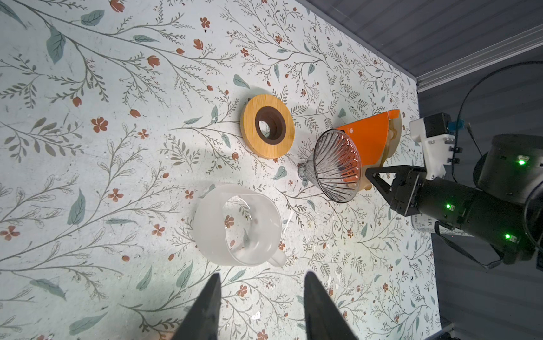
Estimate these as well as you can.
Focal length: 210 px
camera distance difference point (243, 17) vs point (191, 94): 6.7 cm
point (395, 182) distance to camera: 35.8 cm
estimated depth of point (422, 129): 33.9 cm
